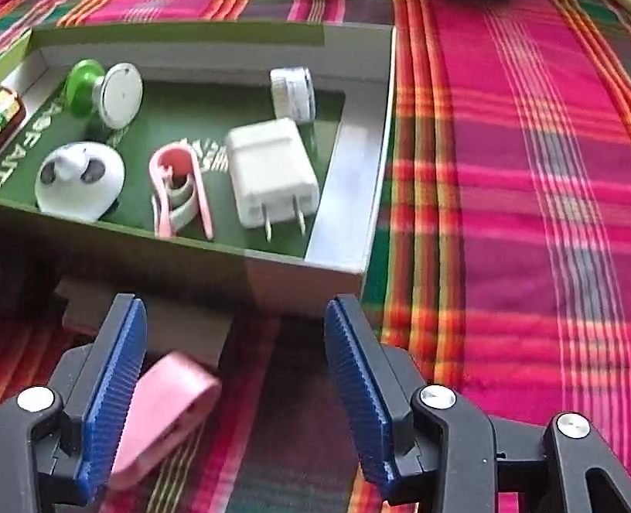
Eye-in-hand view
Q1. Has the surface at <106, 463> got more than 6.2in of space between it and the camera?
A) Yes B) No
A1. B

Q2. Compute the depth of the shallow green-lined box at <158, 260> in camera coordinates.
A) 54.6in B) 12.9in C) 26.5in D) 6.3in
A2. D

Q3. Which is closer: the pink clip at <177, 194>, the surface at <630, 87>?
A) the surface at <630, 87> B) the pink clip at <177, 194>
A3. B

